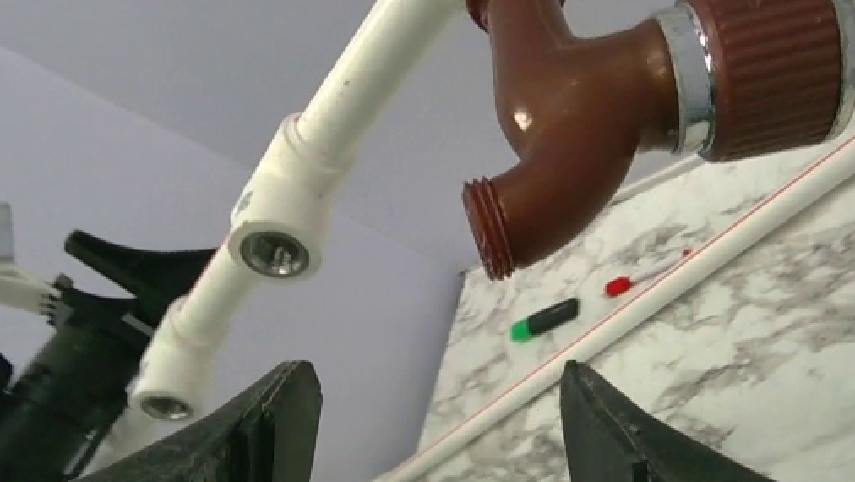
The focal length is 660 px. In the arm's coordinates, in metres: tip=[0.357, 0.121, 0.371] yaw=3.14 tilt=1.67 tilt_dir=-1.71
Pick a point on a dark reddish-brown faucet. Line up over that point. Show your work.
Dark reddish-brown faucet: pixel (749, 68)
Going straight down, the gripper lands: below the picture
Offset right in the picture ≈ 0.087 m
Offset up in the picture ≈ 0.013 m
Picture right, in the arm's axes = (cos(yaw), sin(yaw)) = (cos(3.14), sin(3.14)) = (-1.000, 0.002)
Picture up, in the arm's axes = (-sin(yaw), cos(yaw)) = (-0.002, -1.000)
Move = offset right · picture right + offset up · picture up = 0.087 · (-1.000, 0.002) + 0.013 · (-0.002, -1.000) = (-0.087, -0.013) m
Goal = tip + move = (0.357, 0.121) + (-0.087, -0.013) = (0.270, 0.108) m
Length of the move = √((-0.087)² + (-0.013)²) = 0.088 m
Lined up before the move (within 0.02 m)? 0.088 ≥ 0.02, so no
